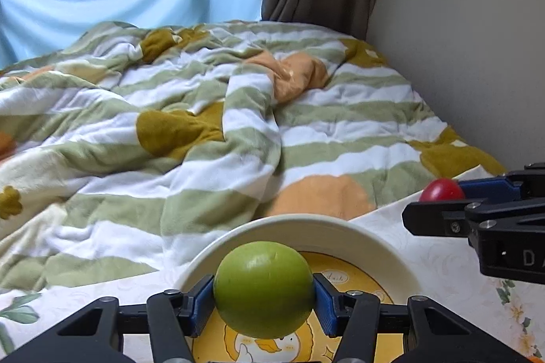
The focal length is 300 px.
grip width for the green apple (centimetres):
4.4
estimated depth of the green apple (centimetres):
11.6
